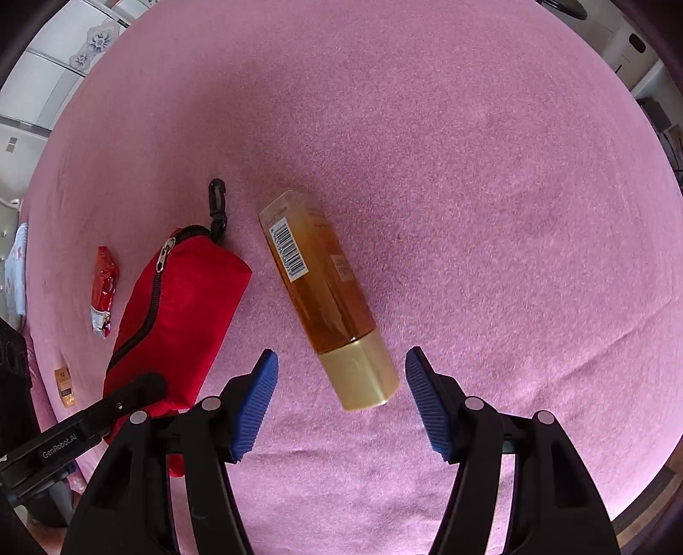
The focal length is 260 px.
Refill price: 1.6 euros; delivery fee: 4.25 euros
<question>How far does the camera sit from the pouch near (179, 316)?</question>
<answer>13.2 centimetres</answer>
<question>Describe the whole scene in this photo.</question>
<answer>A black gripper with blue pads on its fingertips reaches over a surface covered in pink fabric. Between and beyond the fingers lies a bottle of amber liquid with a gold-coloured cap and a barcode label, next to a red zippered pouch with a black clip. A small red wrapped item and a small orange-brown item lie further to the left.</answer>
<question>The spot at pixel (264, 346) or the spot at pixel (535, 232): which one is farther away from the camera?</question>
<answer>the spot at pixel (264, 346)</answer>
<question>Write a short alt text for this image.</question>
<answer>A robotic gripper is poised over an amber bottle beside a red zippered pouch on pink fabric.</answer>
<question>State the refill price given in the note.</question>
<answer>The refill price is 1.6 euros.</answer>
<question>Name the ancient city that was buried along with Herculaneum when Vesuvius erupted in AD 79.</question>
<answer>The city was Pompeii.</answer>
